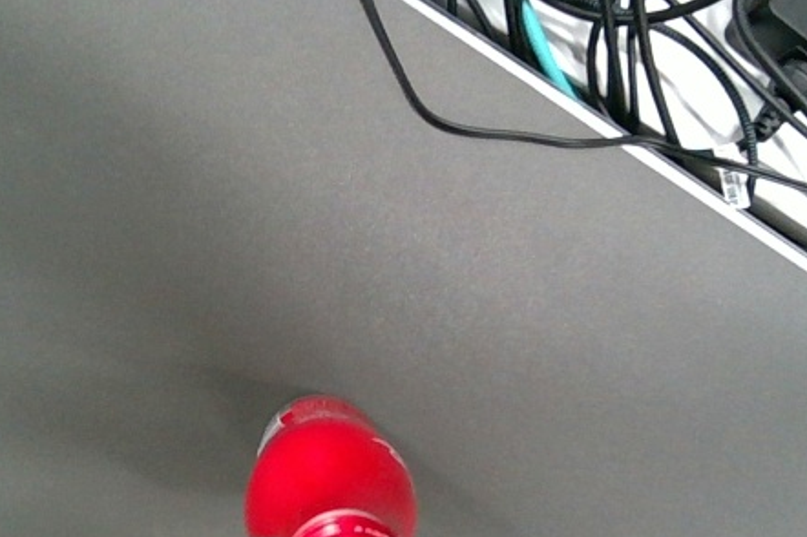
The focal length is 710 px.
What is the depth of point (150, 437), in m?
0.307
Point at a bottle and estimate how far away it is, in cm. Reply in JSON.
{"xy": [331, 492], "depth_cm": 18.4}
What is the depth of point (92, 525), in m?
0.302
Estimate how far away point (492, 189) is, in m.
0.336
